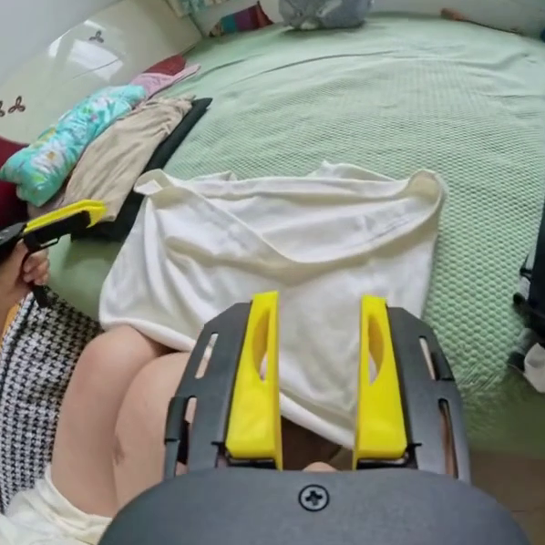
Depth estimate for the surface at <148, 182>, please. Answer in cm. A rough figure will do. Return JSON. Answer: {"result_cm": 42}
How much farther than the surface at <478, 410> is the surface at <203, 298> from the camera (cm)? A rough figure will do. Return JSON. Answer: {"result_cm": 14}
For this image, determine the depth of the surface at <434, 108>. Answer in cm. A rough figure will do. Return JSON. Answer: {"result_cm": 30}
For this image, is the surface at <375, 426> less than 10 cm away from the camera? Return JSON. Answer: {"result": true}
How far is it from the surface at <478, 410> over to the surface at <148, 182> (cm)? A rough figure will do. Return JSON. Answer: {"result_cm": 56}
Which is the far one, the surface at <154, 398> or the surface at <374, 179>? Return JSON. Answer: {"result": "surface at <374, 179>"}
